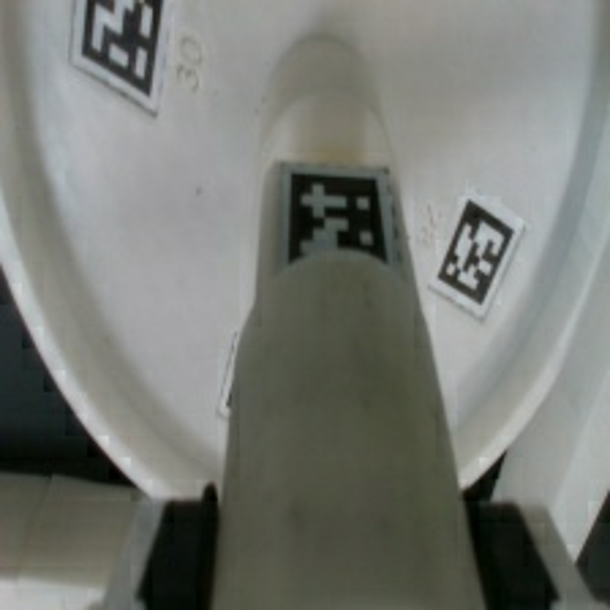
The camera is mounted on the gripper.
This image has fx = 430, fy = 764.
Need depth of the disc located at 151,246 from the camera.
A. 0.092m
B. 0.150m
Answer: B. 0.150m
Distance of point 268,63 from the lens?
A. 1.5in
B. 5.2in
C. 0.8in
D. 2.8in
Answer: B. 5.2in
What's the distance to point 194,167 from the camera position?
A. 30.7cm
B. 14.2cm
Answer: B. 14.2cm
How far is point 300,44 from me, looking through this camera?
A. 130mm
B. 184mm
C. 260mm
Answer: A. 130mm
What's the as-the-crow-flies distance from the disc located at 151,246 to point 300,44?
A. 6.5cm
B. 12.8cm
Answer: A. 6.5cm
